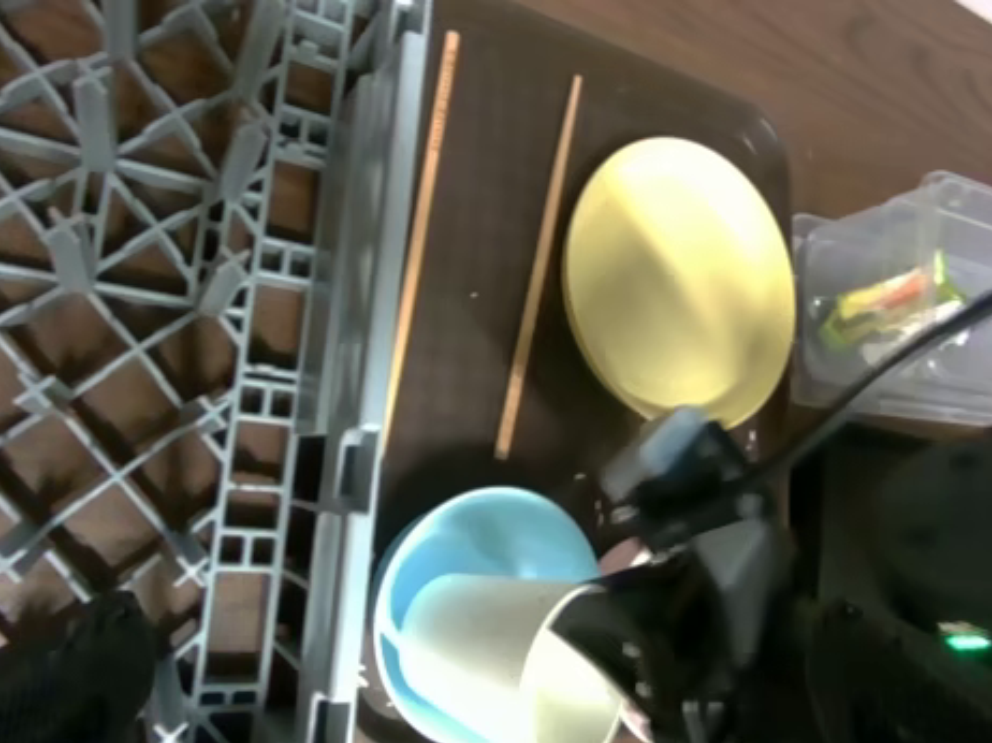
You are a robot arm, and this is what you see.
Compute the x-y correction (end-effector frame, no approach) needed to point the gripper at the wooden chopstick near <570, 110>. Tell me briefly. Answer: Go 58 mm to the right and 38 mm up.
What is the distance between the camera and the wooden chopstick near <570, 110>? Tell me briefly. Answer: Roughly 421 mm from the viewpoint.
